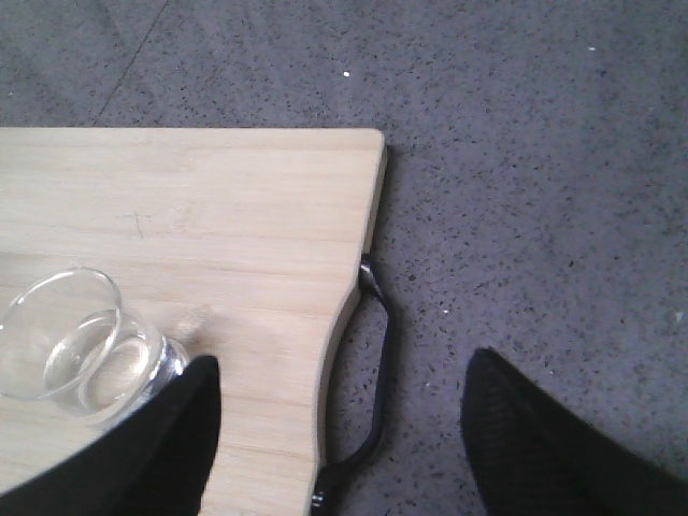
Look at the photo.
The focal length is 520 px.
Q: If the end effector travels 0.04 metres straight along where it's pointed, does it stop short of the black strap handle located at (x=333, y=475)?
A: yes
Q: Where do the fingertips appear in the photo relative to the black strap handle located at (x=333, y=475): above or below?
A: above
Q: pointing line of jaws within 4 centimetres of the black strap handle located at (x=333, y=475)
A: no
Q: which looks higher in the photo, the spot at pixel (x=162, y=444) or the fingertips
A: the fingertips
